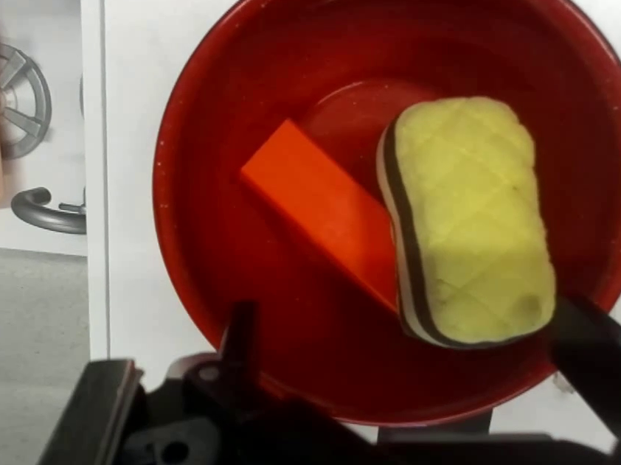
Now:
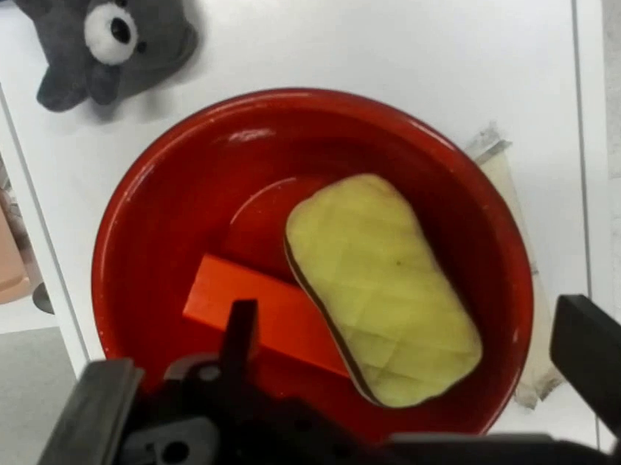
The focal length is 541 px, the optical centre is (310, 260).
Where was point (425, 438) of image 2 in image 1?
on the gripper
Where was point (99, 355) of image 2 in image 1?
[120, 239]
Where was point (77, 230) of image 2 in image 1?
[138, 94]
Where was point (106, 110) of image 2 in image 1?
out of view
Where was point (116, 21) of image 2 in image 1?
out of view
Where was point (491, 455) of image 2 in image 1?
on the gripper
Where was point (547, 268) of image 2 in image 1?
out of view
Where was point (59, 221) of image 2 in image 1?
[121, 79]
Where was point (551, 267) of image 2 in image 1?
out of view
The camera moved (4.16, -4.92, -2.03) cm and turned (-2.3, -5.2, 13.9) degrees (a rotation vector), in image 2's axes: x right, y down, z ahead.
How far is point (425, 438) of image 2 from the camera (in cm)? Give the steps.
Match in image 1: it moves with the camera, so can't triangulate
Depth ≈ 9.8 cm
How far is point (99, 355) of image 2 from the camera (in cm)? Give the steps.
Match in image 1: (120, 239)
Lens distortion: small
With the camera's turn undone = (120, 239) rotated by (2.3, 5.2, -13.9) degrees = (171, 258)
Parallax in y = 258 − 355 = -97 px
Pixels from centre = 258 − 260 = -2 px
Depth = (focal length × move down − pixels from centre × move ahead) ÷ parallax = (541 × (-4.92) − (-2) × (-2.03)) ÷ (-97) = (-2661.72 − 4.06) ÷ (-97) = -2665.78 ÷ (-97) = 27.5 cm
